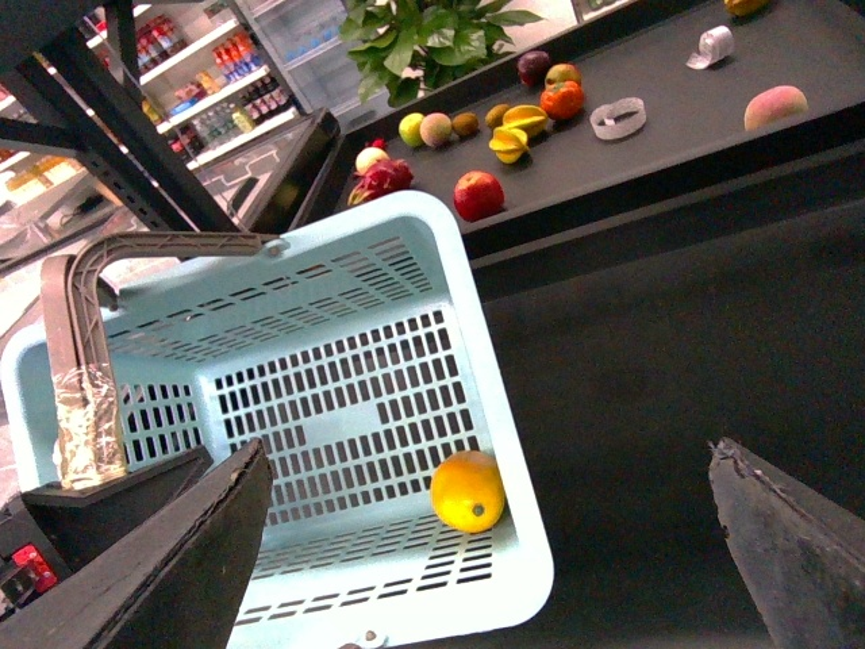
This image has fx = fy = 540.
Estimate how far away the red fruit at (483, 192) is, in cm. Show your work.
Physical size: about 8.8 cm
Edge pixels: (454, 202), (501, 186)
Apparent size = sqrt((501 - 454)^2 + (202 - 186)^2) = 50 px
Depth = focal length * physical size / apparent size = 540 * 8.8 / 50 = 95.0 cm
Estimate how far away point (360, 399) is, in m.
0.57
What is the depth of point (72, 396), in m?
0.24
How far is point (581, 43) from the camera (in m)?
1.27
